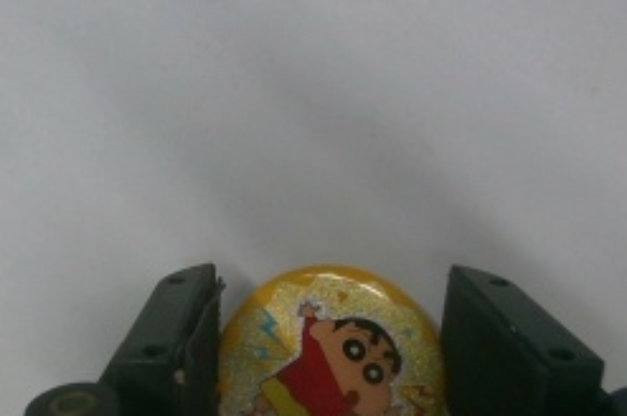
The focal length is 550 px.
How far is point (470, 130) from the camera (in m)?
0.12
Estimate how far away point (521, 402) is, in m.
0.07
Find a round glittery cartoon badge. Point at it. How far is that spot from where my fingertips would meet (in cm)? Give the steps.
Where the fingertips would meet: at (319, 323), depth ≈ 11.2 cm
Round glittery cartoon badge: at (331, 384), depth ≈ 8.6 cm
Ahead = object depth - fingertip depth = 8.6 - 11.2 = -2.6 cm
Right of the fingertips ≈ 0.0 cm
Down from the fingertips ≈ 0.8 cm
Distance = sqrt(ahead^2 + right^2 + down^2) = sqrt((-2.6)^2 + 0.0^2 + 0.8^2) = 2.7 cm
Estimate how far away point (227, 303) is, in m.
0.11
